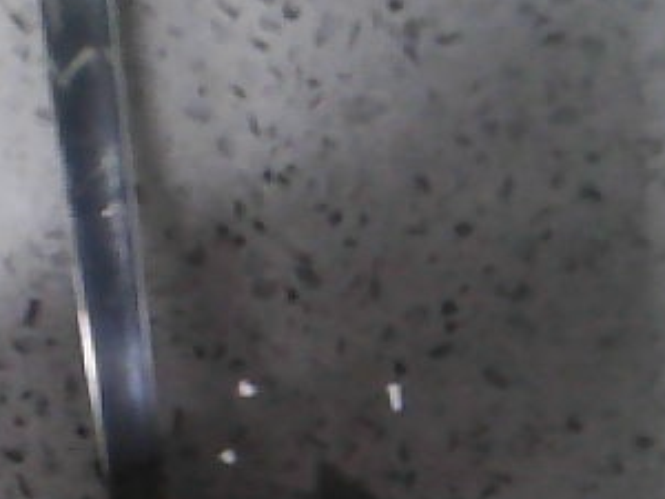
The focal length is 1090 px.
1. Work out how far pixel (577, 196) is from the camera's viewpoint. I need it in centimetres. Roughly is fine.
13
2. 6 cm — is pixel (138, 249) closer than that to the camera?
No
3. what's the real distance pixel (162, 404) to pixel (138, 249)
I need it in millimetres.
18
